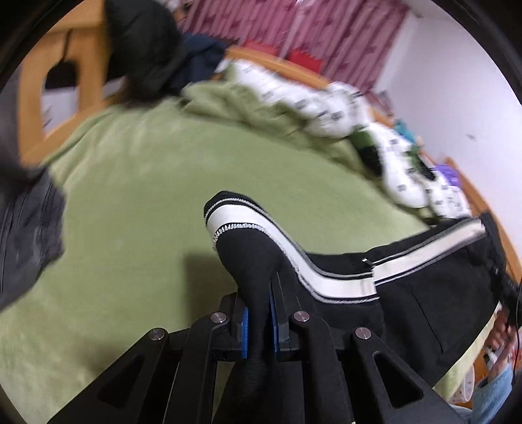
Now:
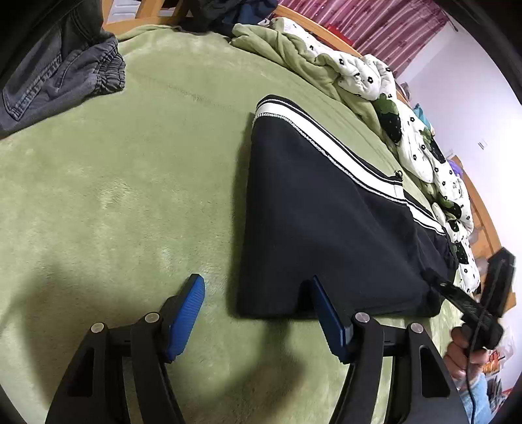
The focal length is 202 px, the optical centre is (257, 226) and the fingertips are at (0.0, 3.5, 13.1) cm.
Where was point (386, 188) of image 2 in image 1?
[351, 289]
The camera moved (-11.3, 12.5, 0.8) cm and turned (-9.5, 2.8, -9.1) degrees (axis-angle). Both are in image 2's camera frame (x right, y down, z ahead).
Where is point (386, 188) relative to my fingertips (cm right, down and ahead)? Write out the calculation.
Same point in image 1: (351, 289)
Lens distortion: too large to triangulate
Depth: about 27.0 cm
Right of the camera: about 20.6 cm
Down from the camera: about -6.1 cm
Offset = (right, down, depth) - fingertips = (20.6, -6.1, 27.0) - (0.0, 3.5, 13.1) = (20.6, -9.6, 13.9) cm
Between the fingers? no
